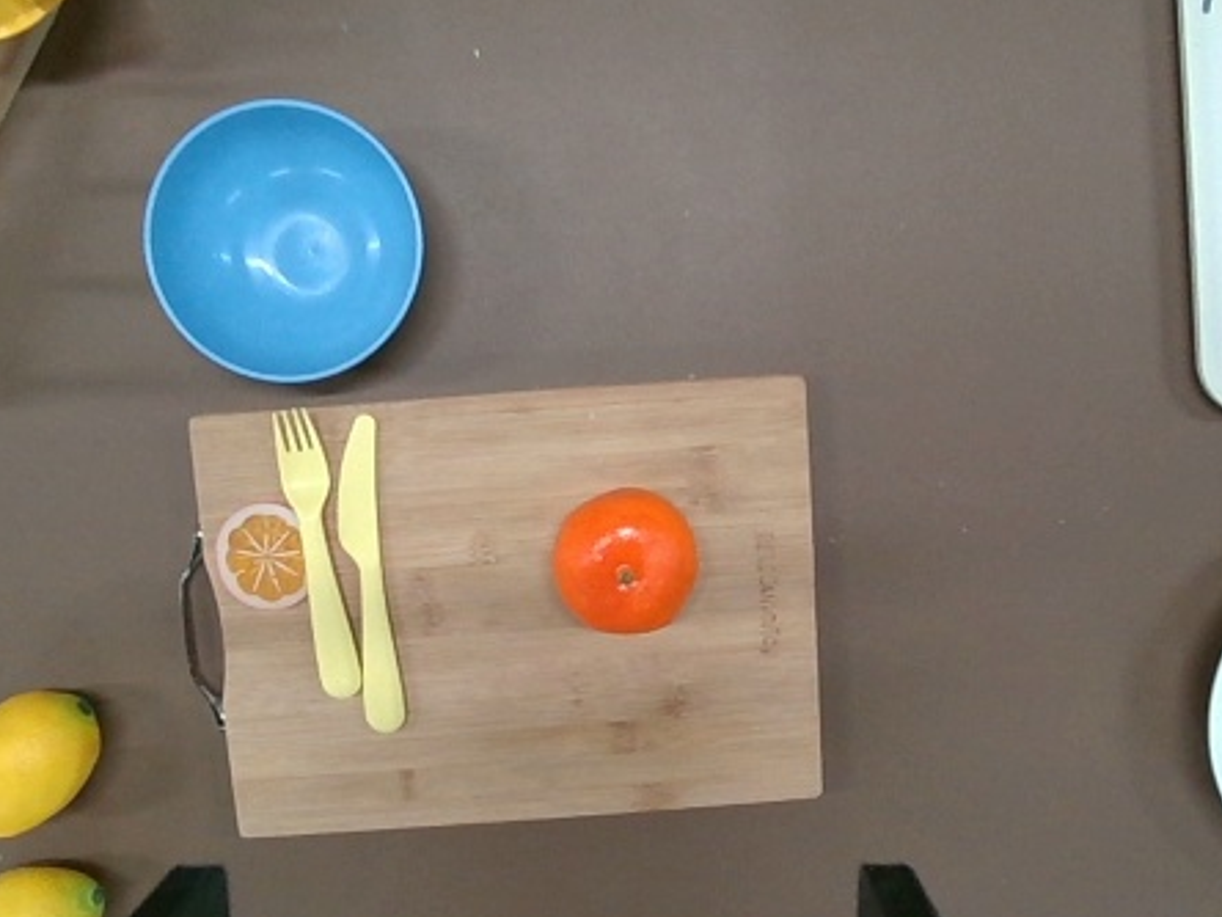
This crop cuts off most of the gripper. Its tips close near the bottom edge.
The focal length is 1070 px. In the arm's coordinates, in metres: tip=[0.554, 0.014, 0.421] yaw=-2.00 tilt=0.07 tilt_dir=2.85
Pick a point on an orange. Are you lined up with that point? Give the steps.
Orange: pixel (626, 543)
Spot straight below the gripper: (587, 479)
Offset right in the image ≈ 0.018 m
Offset up in the image ≈ -0.023 m
Image right, in the arm's axes = (cos(yaw), sin(yaw)) = (cos(-2.00), sin(-2.00)) = (-0.416, -0.909)
Image up, in the arm's axes = (-sin(yaw), cos(yaw)) = (0.909, -0.416)
Move = offset right × image right + offset up × image up = 0.018 × (-0.416, -0.909) + (-0.023) × (0.909, -0.416) = (-0.028, -0.007) m
New position = tip + move = (0.554, 0.014) + (-0.028, -0.007) = (0.526, 0.007) m
Length of the move = √((-0.028)² + (-0.007)²) = 0.029 m
Lined up (within 0.02 m)? 0.029 ≥ 0.02, so no
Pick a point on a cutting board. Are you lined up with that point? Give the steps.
Cutting board: pixel (540, 720)
Spot straight below the gripper: (587, 479)
Offset right in the image ≈ -0.029 m
Offset up in the image ≈ -0.133 m
Image right, in the arm's axes = (cos(yaw), sin(yaw)) = (cos(-2.00), sin(-2.00)) = (-0.416, -0.909)
Image up, in the arm's axes = (-sin(yaw), cos(yaw)) = (0.909, -0.416)
Move = offset right × image right + offset up × image up = -0.029 × (-0.416, -0.909) + (-0.133) × (0.909, -0.416) = (-0.109, 0.082) m
New position = tip + move = (0.554, 0.014) + (-0.109, 0.082) = (0.445, 0.096) m
Length of the move = √((-0.109)² + 0.082²) = 0.136 m
Lined up (within 0.02 m)? 0.136 ≥ 0.02, so no
